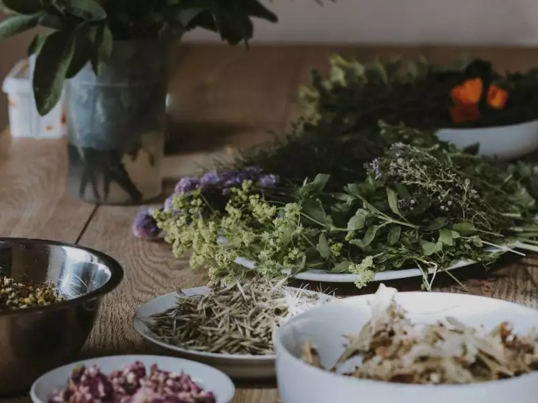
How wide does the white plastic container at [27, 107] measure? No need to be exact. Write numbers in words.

eleven centimetres

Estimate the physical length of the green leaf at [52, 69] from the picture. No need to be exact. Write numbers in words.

ten centimetres

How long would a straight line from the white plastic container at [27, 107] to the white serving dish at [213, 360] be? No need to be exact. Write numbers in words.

ninety-seven centimetres

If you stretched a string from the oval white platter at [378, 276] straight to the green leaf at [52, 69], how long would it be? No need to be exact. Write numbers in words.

forty-five centimetres

